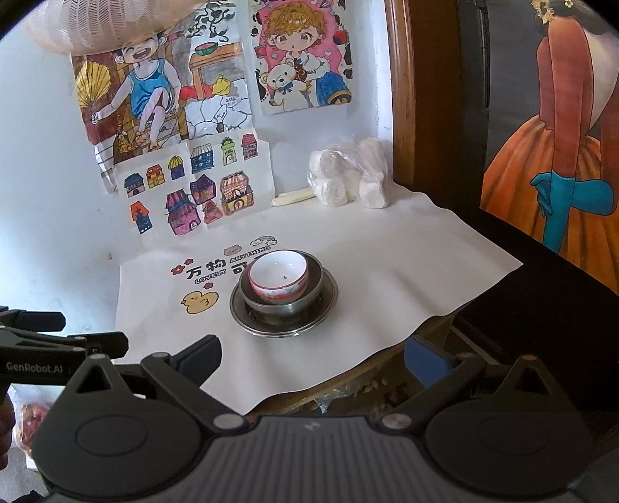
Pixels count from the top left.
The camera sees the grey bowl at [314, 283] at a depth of 413 mm.
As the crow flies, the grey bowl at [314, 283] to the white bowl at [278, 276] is 57 mm.
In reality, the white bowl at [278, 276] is 90 mm wide.
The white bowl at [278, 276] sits 429 mm from the camera.
